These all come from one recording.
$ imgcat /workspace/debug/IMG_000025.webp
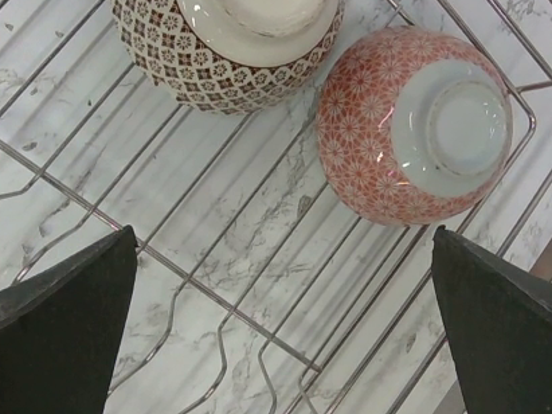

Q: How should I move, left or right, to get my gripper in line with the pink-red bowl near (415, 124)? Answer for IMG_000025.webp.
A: right
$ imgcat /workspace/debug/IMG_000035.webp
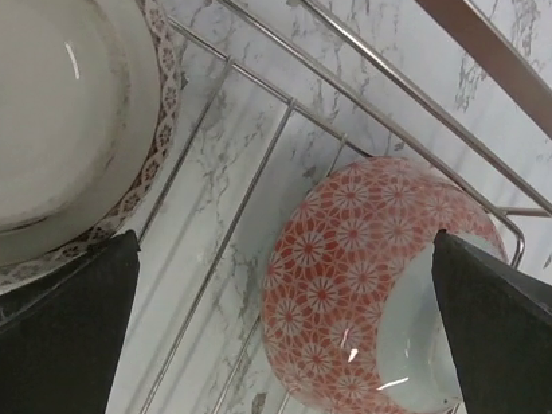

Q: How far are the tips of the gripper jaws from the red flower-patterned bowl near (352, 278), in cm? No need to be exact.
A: 5 centimetres
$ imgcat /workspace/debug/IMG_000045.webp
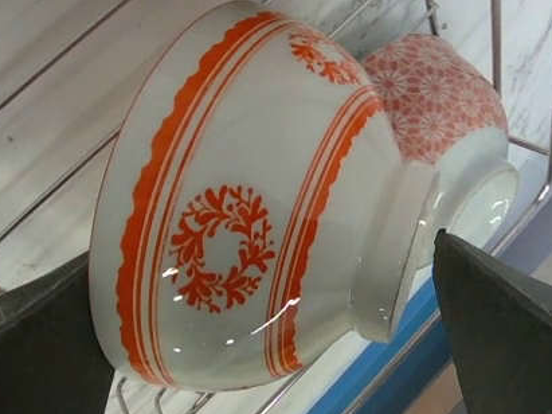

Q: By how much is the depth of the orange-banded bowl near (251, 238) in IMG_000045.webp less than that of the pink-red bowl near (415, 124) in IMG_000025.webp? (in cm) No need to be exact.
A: 15 centimetres
